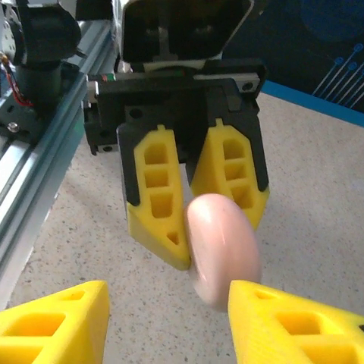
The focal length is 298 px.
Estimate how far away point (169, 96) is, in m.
0.146
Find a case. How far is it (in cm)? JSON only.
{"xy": [223, 239], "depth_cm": 10.9}
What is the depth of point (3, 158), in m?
0.388
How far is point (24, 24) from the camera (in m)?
0.337
